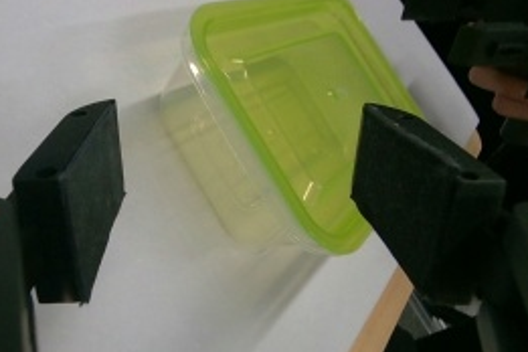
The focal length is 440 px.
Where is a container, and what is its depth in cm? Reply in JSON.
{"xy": [278, 77], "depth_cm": 19.4}
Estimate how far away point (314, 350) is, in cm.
19.8
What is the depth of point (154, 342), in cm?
15.4
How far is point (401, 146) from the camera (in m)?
0.09
